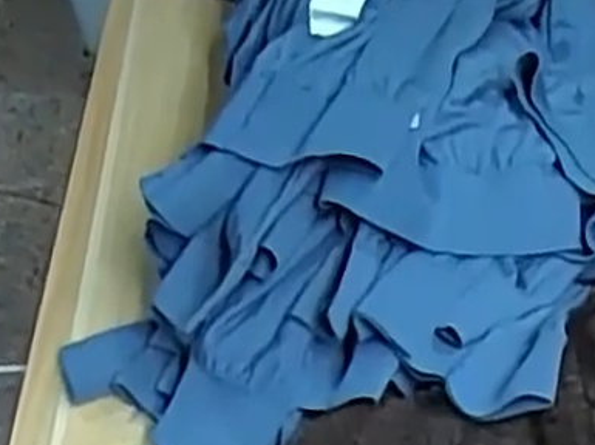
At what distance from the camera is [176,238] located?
729mm

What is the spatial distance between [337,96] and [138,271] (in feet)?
0.775

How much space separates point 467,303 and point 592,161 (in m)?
0.147

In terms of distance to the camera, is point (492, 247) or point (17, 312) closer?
point (492, 247)

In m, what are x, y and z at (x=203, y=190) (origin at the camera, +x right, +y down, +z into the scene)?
(-0.061, -0.021, 0.714)

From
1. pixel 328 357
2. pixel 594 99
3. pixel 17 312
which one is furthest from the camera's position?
pixel 17 312

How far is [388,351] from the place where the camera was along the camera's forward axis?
658 millimetres

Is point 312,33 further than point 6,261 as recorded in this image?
No

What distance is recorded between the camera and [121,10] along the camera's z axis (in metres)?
1.120

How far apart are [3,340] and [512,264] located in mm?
1210

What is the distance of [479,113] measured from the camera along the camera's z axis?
0.716 m

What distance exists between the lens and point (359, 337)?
2.170 feet

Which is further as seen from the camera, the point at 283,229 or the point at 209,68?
the point at 209,68

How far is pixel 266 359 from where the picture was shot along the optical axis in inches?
27.23

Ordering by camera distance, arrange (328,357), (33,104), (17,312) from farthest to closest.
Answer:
(33,104), (17,312), (328,357)

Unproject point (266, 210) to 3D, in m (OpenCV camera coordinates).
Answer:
(-0.019, -0.008, 0.693)

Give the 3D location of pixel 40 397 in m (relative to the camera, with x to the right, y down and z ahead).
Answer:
(-0.173, 0.119, 0.764)

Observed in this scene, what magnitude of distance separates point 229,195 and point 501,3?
0.290 m

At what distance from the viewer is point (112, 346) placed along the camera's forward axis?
0.758 metres

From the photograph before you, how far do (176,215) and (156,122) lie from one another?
1.674ft

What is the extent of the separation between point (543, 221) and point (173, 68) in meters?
0.581

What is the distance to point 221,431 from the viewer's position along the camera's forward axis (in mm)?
678

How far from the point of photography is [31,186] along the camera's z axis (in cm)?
191.6
